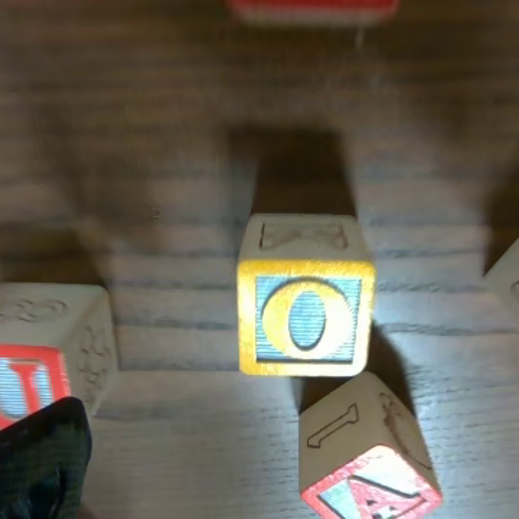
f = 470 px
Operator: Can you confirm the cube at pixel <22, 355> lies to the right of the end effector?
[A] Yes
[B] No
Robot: B
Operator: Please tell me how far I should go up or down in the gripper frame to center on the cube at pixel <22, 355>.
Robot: up: 0.007 m
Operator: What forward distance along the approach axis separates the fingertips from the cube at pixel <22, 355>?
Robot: 0.013 m
